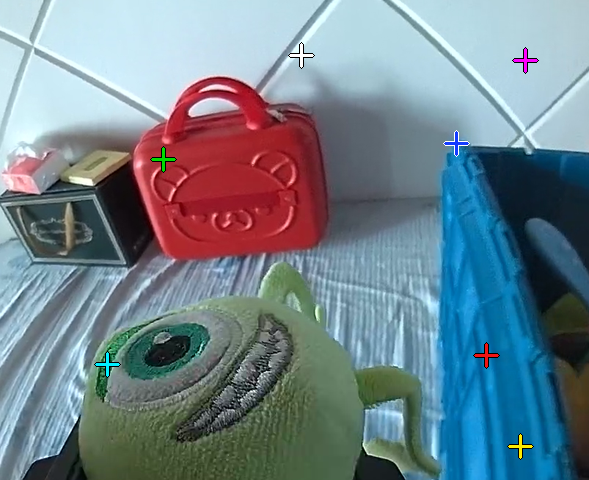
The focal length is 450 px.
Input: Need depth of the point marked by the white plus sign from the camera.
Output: About 73.7 centimetres.
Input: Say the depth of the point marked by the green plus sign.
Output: About 67.4 centimetres.
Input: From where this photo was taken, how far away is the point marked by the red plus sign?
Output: About 25.9 centimetres.
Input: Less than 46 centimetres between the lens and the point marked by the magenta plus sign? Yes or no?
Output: No.
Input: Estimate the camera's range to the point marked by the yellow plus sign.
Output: About 19.3 centimetres.
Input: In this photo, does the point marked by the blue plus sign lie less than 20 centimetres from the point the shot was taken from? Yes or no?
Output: No.
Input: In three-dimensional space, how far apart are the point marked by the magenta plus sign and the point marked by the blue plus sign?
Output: About 46.7 centimetres.
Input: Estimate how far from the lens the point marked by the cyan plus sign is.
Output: About 8.9 centimetres.
